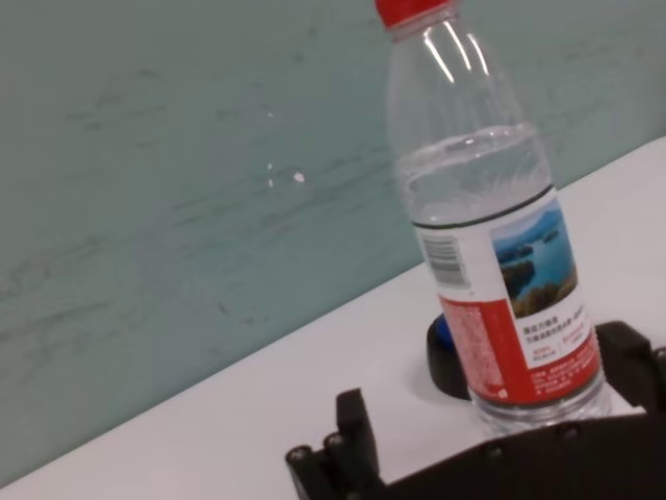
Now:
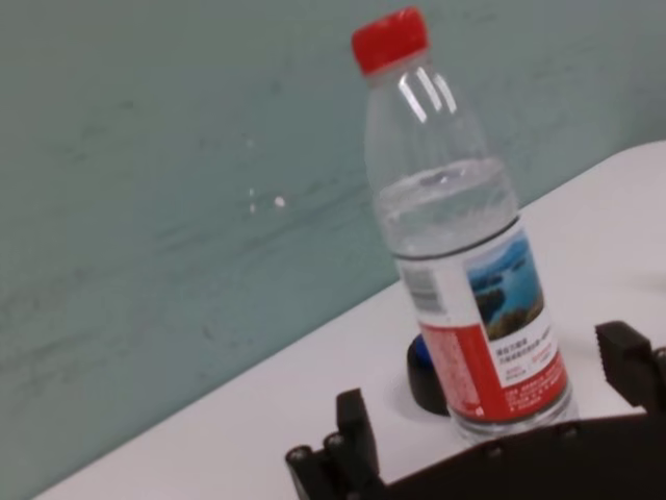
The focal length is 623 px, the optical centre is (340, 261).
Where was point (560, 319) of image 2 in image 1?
[591, 303]
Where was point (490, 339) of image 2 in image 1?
[517, 316]
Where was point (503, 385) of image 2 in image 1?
[529, 367]
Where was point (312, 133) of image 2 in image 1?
[335, 107]
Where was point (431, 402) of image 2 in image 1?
[450, 385]
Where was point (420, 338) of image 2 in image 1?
[442, 317]
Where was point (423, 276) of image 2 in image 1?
[445, 246]
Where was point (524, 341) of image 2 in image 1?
[555, 319]
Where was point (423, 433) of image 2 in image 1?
[442, 417]
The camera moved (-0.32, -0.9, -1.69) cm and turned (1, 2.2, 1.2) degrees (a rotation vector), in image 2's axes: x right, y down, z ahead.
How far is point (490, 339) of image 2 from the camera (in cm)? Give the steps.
Match in image 1: (517, 316)
Lens distortion: small
With the camera's turn undone = (517, 316) rotated by (-1, -2.2, -1.2) degrees = (493, 323)
Shift in y = 323 - 339 = -16 px
Pixels from centre = 323 - 261 = 62 px
Depth = (focal length * move down - pixels from centre * move ahead) / shift = (623 * (-0.9) - 62 * (-1.69)) / (-16) = (-560.7 - (-104.78)) / (-16) = -455.92 / (-16) = 28.5 cm
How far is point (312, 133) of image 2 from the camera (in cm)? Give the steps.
Match in image 1: (335, 107)
Lens distortion: small
With the camera's turn undone = (335, 107) rotated by (-1, -2.2, -1.2) degrees = (308, 119)
Shift in y = 119 - 133 = -14 px
Pixels from centre = 119 - 261 = -142 px
Depth = (focal length * move down - pixels from centre * move ahead) / shift = (623 * (-0.9) - (-142) * (-1.69)) / (-14) = (-560.7 - 239.98) / (-14) = -800.68 / (-14) = 57.2 cm
